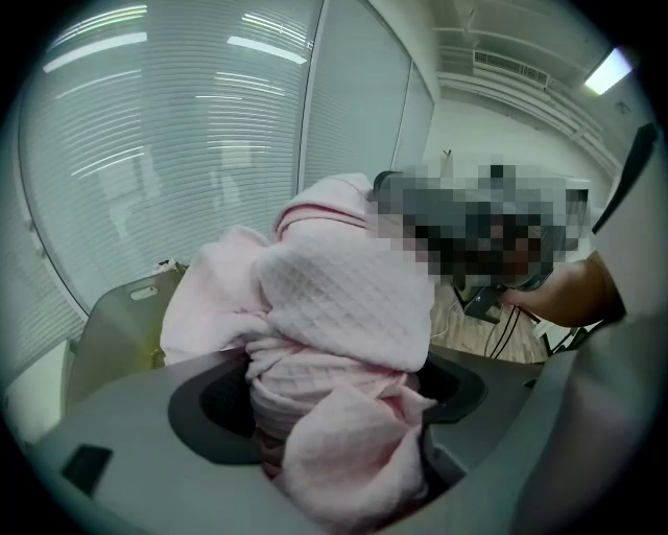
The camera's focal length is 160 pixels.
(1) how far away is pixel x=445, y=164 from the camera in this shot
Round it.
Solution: Pixel x=445, y=164 sits about 73 in away.
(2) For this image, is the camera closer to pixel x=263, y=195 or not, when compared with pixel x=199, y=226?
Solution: No.
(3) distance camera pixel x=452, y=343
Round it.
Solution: I'd say 46 in.
